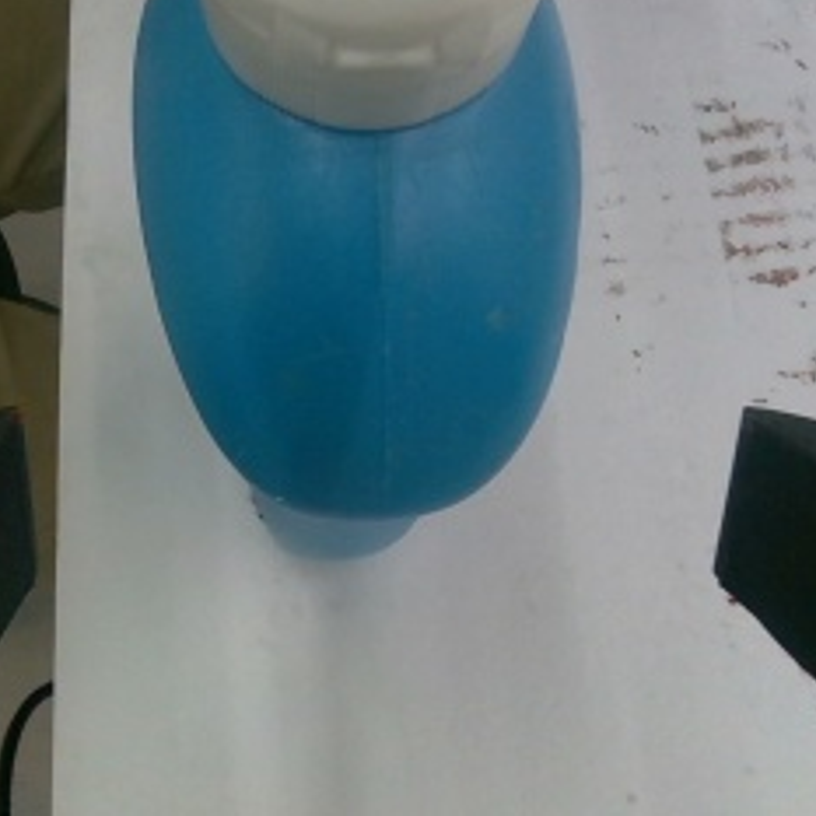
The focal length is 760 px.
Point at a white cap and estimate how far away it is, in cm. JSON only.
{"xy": [369, 50], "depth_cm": 5.9}
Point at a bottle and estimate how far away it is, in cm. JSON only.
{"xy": [358, 110], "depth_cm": 6.5}
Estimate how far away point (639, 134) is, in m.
0.27
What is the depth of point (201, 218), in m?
0.08
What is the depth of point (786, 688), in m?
0.22
